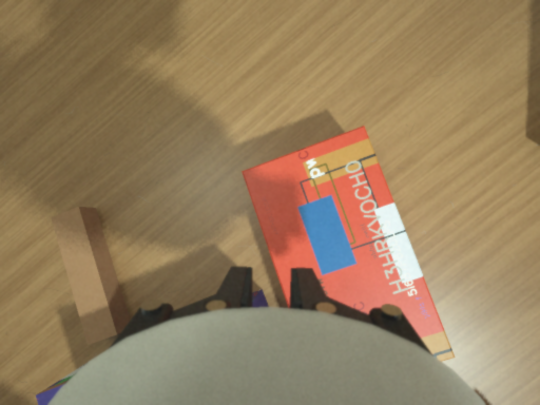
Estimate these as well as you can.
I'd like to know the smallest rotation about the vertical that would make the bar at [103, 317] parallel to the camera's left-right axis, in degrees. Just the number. 70
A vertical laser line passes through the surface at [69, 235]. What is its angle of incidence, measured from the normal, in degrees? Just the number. 0
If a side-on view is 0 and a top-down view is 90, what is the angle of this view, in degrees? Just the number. 82
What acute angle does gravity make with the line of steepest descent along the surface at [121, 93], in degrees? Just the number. 90
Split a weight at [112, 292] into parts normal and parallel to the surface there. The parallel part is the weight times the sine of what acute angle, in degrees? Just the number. 90
